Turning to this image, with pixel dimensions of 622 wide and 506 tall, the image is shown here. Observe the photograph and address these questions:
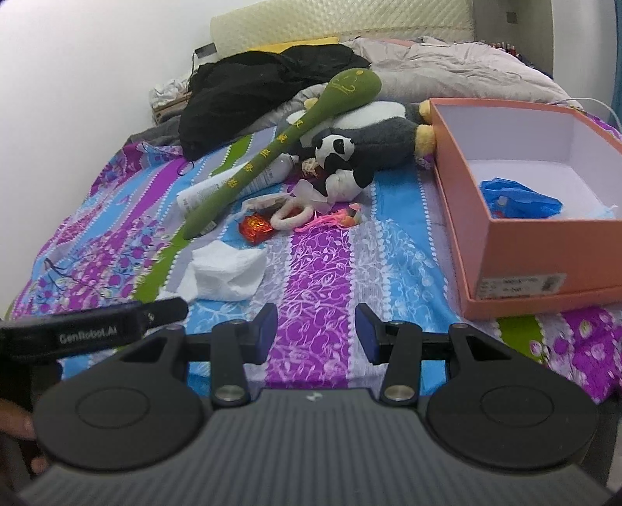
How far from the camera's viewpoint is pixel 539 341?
204mm

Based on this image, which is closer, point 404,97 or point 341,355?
point 341,355

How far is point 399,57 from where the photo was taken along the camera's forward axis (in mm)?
983

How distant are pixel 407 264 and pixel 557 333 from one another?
7.25 inches

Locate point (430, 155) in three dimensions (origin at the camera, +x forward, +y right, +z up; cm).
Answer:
(43.9, 19.0, 14.1)

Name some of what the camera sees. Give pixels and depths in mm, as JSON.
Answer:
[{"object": "crinkled blue plastic bag", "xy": [519, 198], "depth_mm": 272}]

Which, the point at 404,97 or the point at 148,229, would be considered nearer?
the point at 148,229

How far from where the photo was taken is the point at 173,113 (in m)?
1.029

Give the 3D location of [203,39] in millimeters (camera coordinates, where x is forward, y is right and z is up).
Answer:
(1669, -859, 1530)

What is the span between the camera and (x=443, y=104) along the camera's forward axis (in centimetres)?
41.2

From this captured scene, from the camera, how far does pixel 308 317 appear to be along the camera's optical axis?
0.289 metres

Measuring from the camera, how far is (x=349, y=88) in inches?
17.78

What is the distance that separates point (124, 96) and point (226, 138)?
4.417 ft

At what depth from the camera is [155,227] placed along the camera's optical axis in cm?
47.5

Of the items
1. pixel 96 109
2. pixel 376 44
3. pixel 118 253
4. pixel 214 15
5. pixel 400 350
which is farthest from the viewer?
pixel 214 15

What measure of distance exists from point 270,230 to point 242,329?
319 millimetres

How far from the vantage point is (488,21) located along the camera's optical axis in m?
1.308

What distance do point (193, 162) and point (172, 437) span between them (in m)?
0.777
